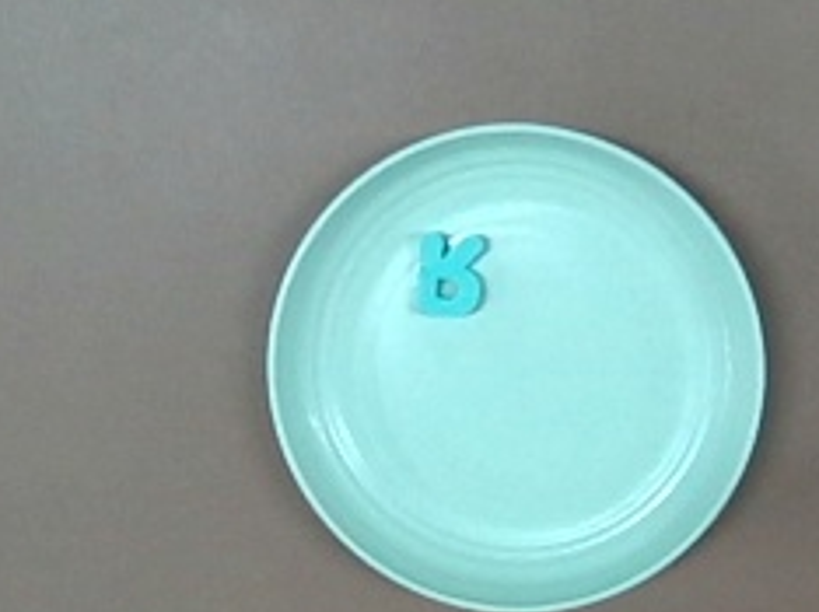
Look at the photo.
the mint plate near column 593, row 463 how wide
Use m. 0.200m
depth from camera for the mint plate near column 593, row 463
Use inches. Approximately 22.5in.
